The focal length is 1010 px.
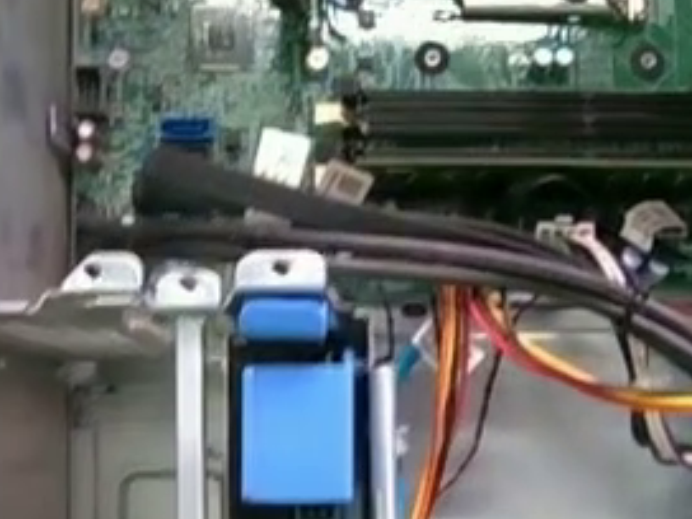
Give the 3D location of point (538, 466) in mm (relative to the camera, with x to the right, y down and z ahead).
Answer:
(67, 73, 345)

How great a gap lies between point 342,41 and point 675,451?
175mm

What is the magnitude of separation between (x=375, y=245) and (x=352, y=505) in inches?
3.54

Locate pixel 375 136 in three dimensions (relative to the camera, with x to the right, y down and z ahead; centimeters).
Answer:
(1.0, -4.0, 33.7)

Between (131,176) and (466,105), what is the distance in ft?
0.375

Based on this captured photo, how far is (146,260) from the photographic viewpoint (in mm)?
304

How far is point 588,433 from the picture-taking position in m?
0.347

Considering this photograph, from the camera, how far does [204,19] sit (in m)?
0.354

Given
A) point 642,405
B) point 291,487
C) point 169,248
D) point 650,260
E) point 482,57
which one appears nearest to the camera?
point 291,487

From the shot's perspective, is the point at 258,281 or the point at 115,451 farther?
the point at 115,451

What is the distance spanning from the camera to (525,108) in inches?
13.45

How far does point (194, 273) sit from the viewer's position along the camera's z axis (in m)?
0.197

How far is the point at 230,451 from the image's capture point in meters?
0.195

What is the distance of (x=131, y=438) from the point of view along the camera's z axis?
34.4 centimetres

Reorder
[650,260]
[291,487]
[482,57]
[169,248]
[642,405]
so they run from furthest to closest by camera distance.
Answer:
[482,57] → [650,260] → [169,248] → [642,405] → [291,487]

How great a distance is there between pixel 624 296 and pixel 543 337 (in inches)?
3.06

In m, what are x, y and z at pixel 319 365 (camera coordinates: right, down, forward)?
(-0.005, 0.021, 0.196)

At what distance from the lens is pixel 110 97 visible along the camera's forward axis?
0.350m

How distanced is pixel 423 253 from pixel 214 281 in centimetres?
8.7

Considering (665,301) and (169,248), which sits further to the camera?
(665,301)

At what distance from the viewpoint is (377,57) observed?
35.2 cm

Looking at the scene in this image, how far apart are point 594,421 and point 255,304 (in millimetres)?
192

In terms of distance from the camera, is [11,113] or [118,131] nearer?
[11,113]
